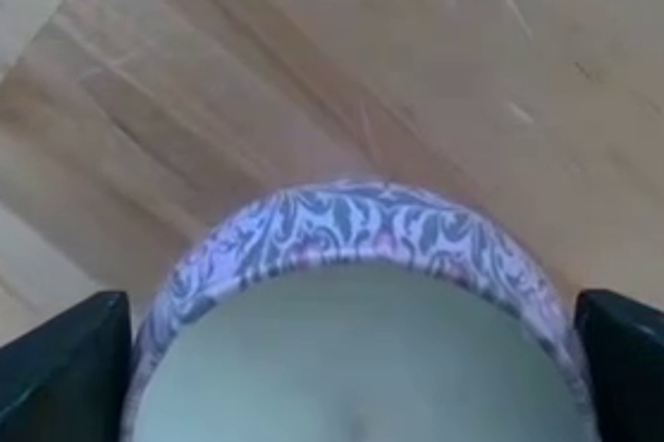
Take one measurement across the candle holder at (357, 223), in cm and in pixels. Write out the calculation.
Actual span ≈ 5.5 cm
Edges: (127, 398), (591, 398)
Span in the image = 591 - 127 = 464 px
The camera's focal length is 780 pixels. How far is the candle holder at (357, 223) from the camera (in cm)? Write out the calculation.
Depth = focal length × actual span / span in the image = 780 × 5.5 / 464 = 9.2 cm
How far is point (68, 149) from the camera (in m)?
0.121
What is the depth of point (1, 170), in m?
0.123
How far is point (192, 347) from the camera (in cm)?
9.4
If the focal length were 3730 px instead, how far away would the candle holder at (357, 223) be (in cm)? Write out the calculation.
Depth = focal length × actual span / span in the image = 3730 × 5.5 / 464 = 44.2 cm
